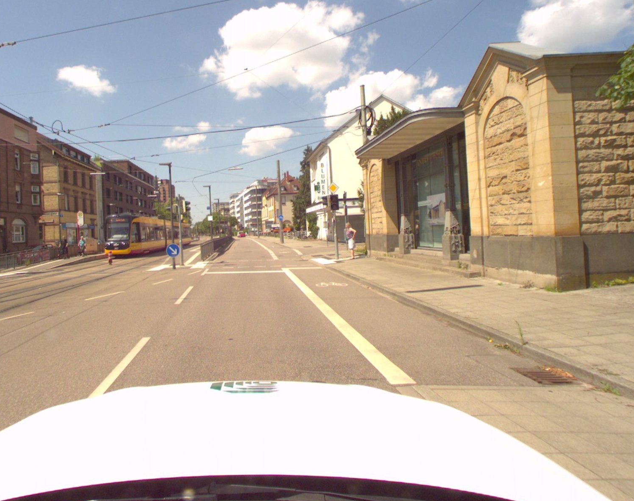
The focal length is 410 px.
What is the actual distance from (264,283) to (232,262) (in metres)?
8.94

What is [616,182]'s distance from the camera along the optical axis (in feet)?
30.1

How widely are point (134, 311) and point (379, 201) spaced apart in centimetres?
1290

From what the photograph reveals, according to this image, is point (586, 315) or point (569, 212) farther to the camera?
point (569, 212)

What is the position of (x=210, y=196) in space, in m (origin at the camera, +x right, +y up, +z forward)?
(-7.70, 3.80, 27.93)

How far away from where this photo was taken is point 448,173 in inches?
512

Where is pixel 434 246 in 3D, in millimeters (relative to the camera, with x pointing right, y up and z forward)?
(4027, 185, 16114)

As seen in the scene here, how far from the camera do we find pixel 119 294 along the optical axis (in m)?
10.4

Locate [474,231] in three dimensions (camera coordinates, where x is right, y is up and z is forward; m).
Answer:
(3.88, 0.53, 11.56)

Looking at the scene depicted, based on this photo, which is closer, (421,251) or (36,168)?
(421,251)

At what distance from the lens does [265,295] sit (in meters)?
10.1

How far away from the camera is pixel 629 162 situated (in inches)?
363

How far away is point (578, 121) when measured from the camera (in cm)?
896

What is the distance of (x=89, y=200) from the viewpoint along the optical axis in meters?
56.2

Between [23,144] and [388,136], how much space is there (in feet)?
137

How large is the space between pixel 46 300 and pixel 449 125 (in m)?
12.1

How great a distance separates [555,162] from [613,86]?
3.08 metres

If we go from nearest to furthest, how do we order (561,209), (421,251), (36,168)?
(561,209) → (421,251) → (36,168)

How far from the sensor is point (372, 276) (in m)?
13.2

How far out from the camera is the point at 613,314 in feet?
23.4

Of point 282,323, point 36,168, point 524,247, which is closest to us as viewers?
point 282,323

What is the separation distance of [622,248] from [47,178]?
54811 mm

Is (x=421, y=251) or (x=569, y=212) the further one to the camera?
(x=421, y=251)
